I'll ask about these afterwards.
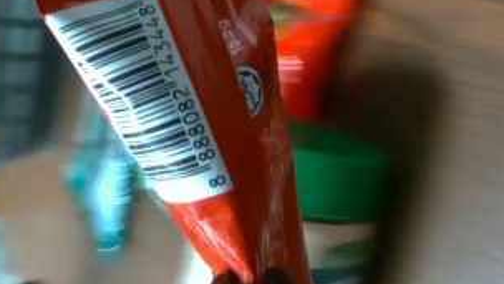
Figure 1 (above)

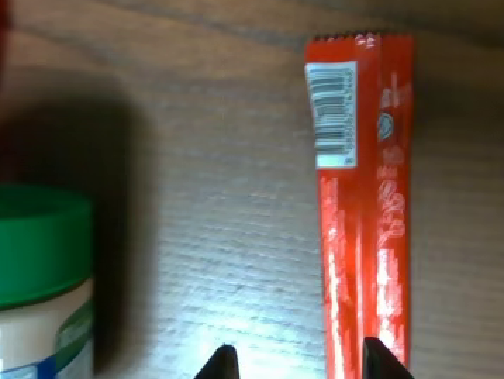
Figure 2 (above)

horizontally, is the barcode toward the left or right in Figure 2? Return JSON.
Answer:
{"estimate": "right"}
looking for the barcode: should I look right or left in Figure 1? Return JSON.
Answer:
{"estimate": "left"}
